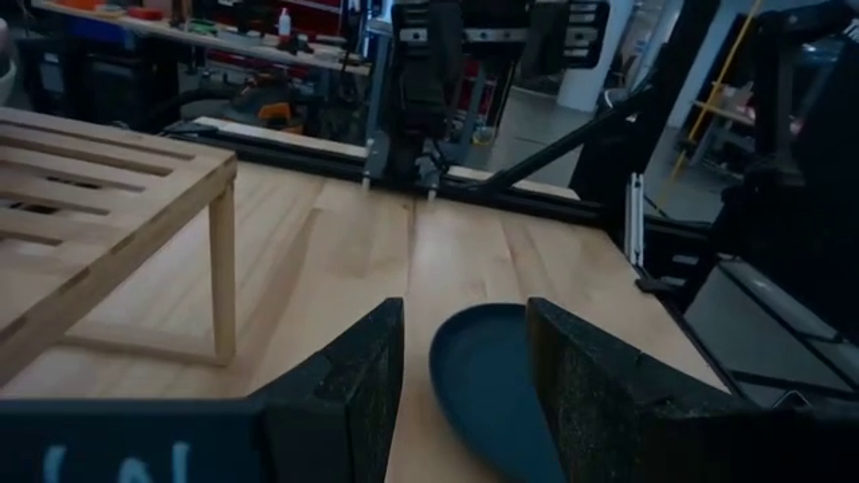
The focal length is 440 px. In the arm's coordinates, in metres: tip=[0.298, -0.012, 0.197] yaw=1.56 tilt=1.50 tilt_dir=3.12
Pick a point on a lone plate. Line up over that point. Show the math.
Lone plate: at (490, 389)
Going straight down, the gripper lands: below the picture
Error right in the picture ~ 0.075 m
Error up in the picture ~ 0.186 m
Picture right, in the arm's axes = (cos(yaw), sin(yaw)) = (cos(1.56), sin(1.56)) = (0.011, 1.000)
Picture up, in the arm's axes = (-sin(yaw), cos(yaw)) = (-1.000, 0.011)
Move = error right * picture right + error up * picture up = 0.075 * (0.011, 1.000) + 0.186 * (-1.000, 0.011) = (-0.185, 0.077) m
New position = tip + move = (0.298, -0.012) + (-0.185, 0.077) = (0.113, 0.065) m
Length of the move = sqrt((-0.185)**2 + 0.077**2) = 0.200 m
Lined up before moving (within 0.02 m)? 0.200 >= 0.02, so no
